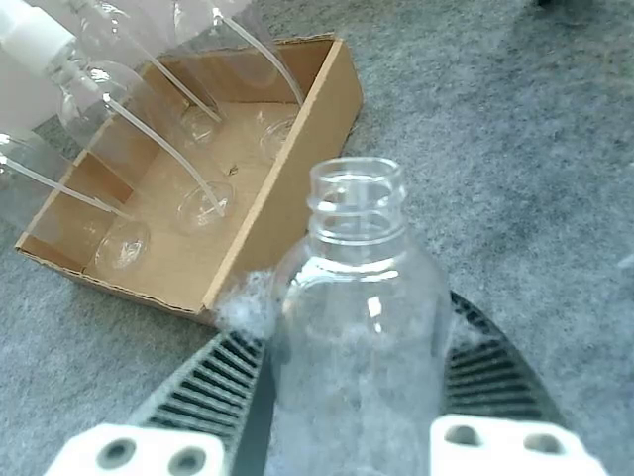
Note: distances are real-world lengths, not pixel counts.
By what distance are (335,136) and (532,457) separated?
0.181 m

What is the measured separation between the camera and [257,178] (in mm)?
256

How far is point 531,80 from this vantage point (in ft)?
0.702

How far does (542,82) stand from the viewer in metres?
0.210

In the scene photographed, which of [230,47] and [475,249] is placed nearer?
[475,249]

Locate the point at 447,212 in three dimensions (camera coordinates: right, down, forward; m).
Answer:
(0.057, -0.010, 0.195)

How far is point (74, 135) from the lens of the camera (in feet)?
0.649

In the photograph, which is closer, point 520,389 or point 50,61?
point 520,389

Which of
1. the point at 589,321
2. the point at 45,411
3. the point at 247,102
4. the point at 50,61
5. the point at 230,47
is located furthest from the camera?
the point at 247,102

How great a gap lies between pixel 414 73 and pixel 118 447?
230 mm

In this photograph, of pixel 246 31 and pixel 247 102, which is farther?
pixel 247 102

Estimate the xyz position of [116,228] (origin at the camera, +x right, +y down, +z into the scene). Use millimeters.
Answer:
(-123, -5, 275)

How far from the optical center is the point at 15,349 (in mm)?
268

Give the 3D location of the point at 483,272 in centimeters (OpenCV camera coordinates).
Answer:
(6.5, 1.4, 17.5)

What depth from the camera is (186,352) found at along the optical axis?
0.214 m

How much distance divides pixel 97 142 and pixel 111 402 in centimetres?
12.3

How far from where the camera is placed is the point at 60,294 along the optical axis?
279 mm

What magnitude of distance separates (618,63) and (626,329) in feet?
0.408

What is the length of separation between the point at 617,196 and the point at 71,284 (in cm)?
29.2

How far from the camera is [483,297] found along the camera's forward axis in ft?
0.557

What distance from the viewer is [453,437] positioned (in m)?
0.080

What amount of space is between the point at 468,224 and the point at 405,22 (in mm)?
154

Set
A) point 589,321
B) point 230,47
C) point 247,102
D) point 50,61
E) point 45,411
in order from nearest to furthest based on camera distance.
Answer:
point 589,321 < point 50,61 < point 230,47 < point 45,411 < point 247,102
